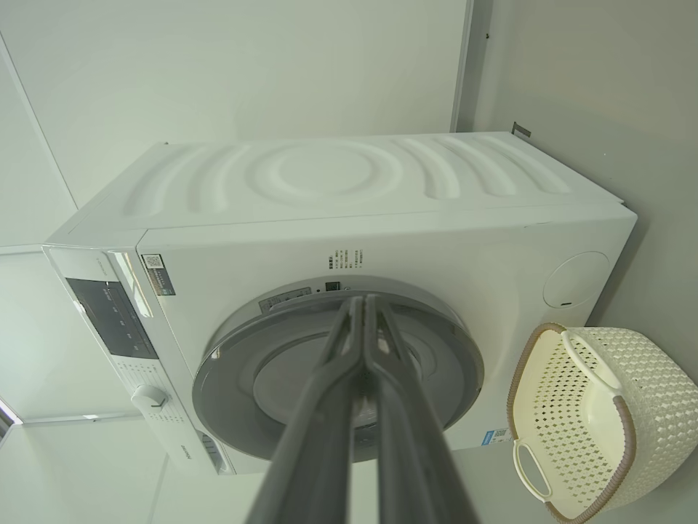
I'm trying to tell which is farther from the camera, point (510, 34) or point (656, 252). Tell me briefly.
Point (510, 34) is more distant.
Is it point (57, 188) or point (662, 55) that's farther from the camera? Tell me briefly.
Point (57, 188) is more distant.
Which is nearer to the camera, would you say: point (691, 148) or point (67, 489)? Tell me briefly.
Point (691, 148) is the nearer one.
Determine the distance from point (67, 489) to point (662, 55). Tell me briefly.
Just about 206.2 cm.
